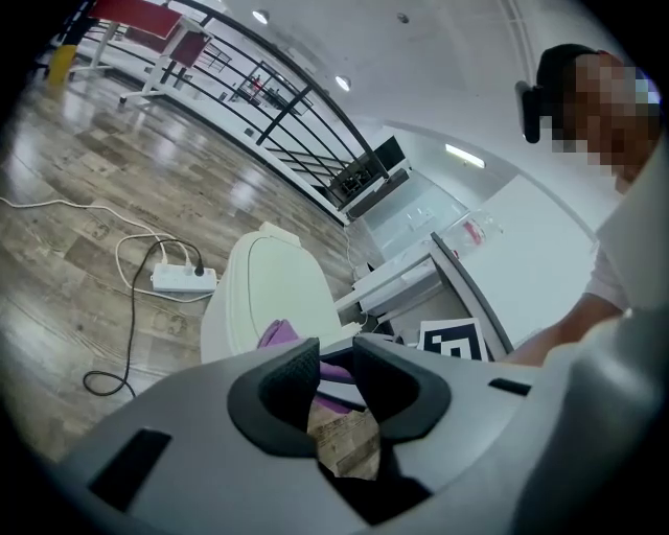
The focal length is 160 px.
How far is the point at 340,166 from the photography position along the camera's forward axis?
3054 millimetres

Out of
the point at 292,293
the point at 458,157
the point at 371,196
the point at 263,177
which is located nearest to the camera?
the point at 292,293

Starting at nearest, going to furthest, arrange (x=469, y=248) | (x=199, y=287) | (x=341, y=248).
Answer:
(x=199, y=287) < (x=469, y=248) < (x=341, y=248)

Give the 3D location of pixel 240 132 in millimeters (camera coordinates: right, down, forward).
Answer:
(-1037, -1442, 1308)

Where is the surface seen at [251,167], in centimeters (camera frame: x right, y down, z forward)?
(-78.4, -89.1, 126.7)

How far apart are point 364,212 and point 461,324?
2552 millimetres

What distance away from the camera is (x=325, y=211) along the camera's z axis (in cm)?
220.2

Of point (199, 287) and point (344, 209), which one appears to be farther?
point (344, 209)

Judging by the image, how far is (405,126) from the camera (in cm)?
250.9

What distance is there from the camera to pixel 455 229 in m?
1.03

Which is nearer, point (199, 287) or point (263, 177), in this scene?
point (199, 287)

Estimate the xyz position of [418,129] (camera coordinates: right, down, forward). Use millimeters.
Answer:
(1534, -2431, 2181)

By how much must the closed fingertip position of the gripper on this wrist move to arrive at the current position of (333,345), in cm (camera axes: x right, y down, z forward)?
(-0.9, 6.0, 9.1)

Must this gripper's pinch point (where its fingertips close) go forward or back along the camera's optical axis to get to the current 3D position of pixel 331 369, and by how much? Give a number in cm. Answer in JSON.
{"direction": "forward", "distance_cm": 6.0}

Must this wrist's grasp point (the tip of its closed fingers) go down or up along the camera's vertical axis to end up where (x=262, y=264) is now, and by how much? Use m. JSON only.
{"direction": "up", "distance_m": 0.048}

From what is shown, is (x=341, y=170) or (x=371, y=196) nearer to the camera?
(x=371, y=196)

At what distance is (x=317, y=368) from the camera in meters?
0.10

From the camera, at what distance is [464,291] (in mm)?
521

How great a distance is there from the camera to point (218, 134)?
1.11 metres

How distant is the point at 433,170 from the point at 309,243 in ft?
14.15

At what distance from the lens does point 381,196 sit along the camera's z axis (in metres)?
2.30

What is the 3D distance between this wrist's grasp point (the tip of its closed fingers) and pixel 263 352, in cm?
5.7

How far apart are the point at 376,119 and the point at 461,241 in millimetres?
4263

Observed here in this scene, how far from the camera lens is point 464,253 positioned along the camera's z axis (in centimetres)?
101.2

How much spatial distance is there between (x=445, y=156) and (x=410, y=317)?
4.29 m

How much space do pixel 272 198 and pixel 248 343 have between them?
52.78 inches

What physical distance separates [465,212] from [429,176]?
148.0 centimetres
